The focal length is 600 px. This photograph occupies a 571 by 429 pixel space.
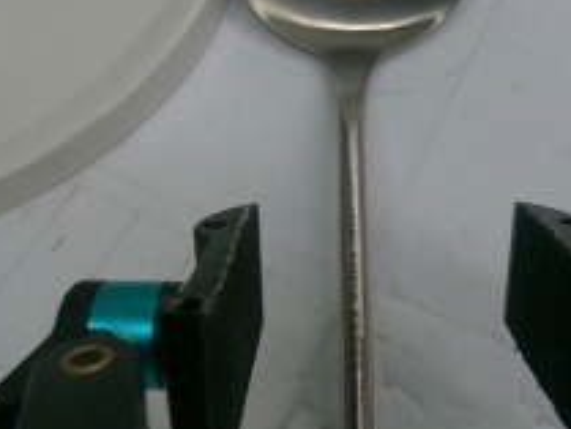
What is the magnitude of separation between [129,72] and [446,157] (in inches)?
3.50

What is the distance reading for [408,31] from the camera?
17.6 centimetres

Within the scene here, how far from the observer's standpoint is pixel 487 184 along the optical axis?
0.153m

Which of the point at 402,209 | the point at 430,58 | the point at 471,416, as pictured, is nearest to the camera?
the point at 471,416

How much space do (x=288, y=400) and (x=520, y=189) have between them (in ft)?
0.261

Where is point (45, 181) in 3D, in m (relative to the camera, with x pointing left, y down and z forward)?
(0.063, -0.009, 0.161)

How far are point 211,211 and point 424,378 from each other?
0.067 m

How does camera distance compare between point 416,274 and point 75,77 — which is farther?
point 75,77

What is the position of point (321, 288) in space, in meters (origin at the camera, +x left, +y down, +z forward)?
(-0.009, 0.018, 0.143)

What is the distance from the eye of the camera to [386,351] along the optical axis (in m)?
0.134

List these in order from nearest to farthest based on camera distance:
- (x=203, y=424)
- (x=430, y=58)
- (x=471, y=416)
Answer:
(x=203, y=424)
(x=471, y=416)
(x=430, y=58)

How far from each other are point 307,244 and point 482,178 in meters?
0.049

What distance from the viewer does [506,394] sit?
0.127m

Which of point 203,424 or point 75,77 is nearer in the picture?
point 203,424

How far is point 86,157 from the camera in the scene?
16.3 centimetres

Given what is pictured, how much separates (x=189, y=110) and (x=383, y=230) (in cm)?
6.6

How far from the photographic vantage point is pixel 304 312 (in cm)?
14.0

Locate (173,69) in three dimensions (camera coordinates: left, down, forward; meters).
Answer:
(0.031, -0.041, 0.172)

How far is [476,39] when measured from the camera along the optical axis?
0.581 feet

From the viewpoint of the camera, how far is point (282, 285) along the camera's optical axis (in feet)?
0.473

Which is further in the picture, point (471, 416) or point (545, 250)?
point (471, 416)

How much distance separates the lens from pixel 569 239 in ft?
0.269

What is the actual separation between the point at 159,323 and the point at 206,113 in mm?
109
